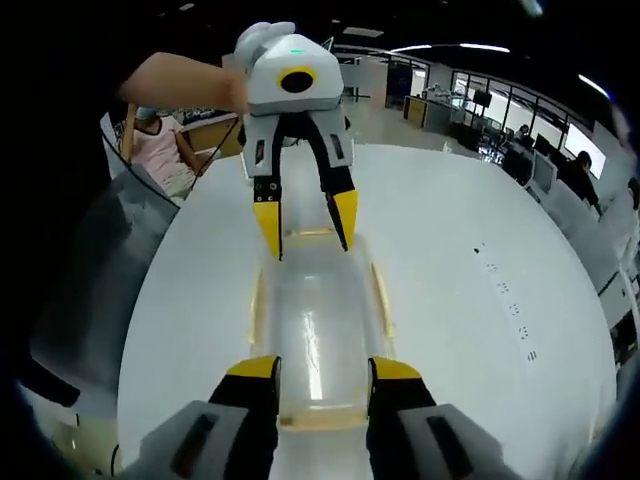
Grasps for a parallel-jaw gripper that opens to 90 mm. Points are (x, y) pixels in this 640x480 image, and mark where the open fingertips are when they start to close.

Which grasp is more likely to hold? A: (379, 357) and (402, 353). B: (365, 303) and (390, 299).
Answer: B

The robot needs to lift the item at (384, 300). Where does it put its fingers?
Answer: [[366, 298], [387, 295]]

